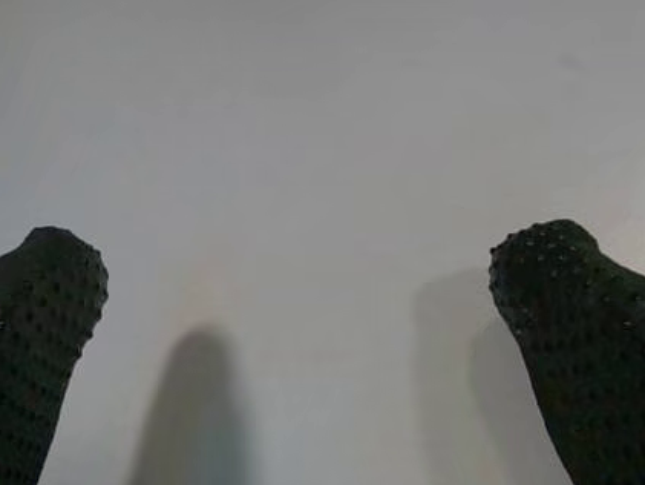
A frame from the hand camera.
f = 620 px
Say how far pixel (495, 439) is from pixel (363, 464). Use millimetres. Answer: about 22 mm
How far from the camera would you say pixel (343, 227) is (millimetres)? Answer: about 148 mm
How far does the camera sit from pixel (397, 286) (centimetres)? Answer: about 13.1 cm
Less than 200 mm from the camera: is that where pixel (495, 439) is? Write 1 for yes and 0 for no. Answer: 1
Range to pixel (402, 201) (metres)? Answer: about 0.149 m
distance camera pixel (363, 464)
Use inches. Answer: about 4.2 in
